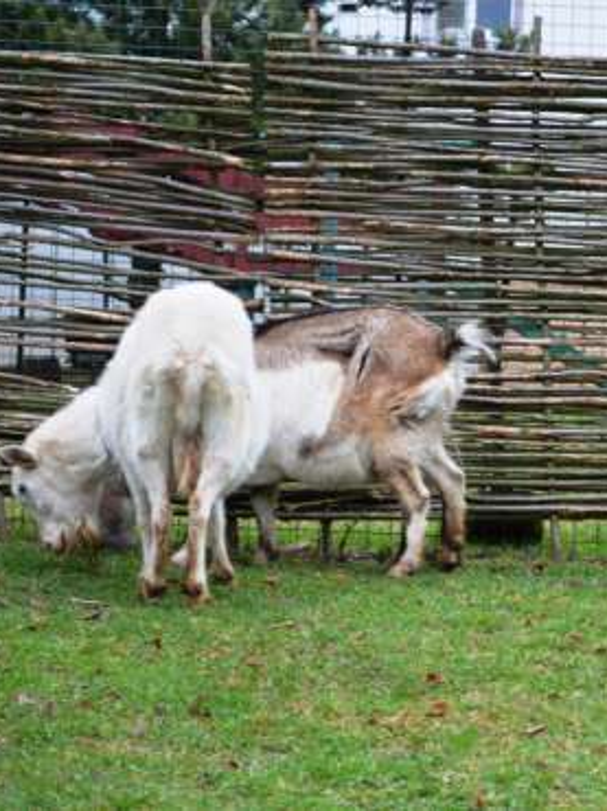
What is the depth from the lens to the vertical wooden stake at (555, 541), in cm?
1100.8
